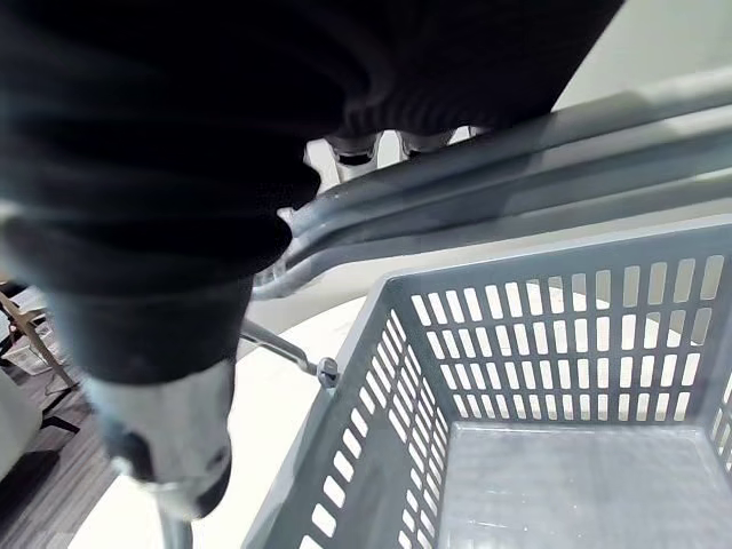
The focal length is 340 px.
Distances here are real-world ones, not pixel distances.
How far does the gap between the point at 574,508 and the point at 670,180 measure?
0.948 feet

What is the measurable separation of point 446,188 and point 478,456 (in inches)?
12.14

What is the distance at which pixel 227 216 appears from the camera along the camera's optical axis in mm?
55

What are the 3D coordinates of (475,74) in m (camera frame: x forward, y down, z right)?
(0.063, -0.039, 0.022)

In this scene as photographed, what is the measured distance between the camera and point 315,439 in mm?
174

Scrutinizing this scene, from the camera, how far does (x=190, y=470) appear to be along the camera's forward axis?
7.1cm

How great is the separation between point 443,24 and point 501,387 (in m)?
0.309

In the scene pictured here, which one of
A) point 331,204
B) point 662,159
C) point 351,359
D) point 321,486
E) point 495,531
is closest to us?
point 662,159

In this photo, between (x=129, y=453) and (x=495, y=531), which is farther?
(x=495, y=531)

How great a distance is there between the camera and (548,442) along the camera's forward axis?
30.6 centimetres

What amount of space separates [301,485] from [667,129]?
17.4 centimetres

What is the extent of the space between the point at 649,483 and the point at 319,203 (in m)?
0.331

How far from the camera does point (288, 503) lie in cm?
14.9

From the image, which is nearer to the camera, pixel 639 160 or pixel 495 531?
pixel 639 160

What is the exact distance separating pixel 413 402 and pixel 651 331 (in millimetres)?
194

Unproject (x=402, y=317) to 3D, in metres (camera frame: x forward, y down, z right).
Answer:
(0.293, 0.025, 0.038)

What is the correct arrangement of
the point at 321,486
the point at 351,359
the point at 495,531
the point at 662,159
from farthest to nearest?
1. the point at 495,531
2. the point at 351,359
3. the point at 321,486
4. the point at 662,159

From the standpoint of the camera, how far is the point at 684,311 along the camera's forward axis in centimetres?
22.6

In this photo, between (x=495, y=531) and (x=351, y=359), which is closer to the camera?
(x=351, y=359)

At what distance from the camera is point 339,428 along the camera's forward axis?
19.2 centimetres

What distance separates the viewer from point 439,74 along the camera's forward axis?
0.204 feet

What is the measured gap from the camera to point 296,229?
99 mm

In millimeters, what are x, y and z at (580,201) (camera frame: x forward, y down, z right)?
(71, -18, 46)
